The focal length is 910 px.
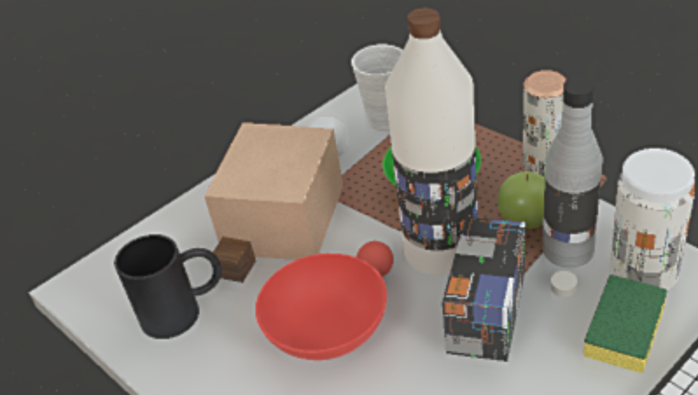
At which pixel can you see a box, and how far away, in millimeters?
(485, 289), 893 millimeters

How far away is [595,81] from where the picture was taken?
8.307 feet

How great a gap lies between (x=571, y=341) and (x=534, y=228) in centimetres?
17.4

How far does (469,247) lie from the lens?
93.8 centimetres

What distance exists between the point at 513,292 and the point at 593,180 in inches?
5.77

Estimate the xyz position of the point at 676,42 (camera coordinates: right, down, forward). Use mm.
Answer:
(981, -467, 2629)

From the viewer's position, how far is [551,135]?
3.519ft

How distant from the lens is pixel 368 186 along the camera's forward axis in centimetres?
115.5

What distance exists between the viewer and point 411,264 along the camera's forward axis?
1040 millimetres

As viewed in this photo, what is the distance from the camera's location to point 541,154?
109.4 centimetres

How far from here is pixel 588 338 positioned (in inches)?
35.32

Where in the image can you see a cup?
(375, 83)

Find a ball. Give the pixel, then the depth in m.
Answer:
(376, 256), 1.008 m

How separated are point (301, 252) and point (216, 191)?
0.12 metres

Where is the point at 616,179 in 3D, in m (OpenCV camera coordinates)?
(0.673, -0.047, 2.217)

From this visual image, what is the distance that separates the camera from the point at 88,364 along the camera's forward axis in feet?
6.54
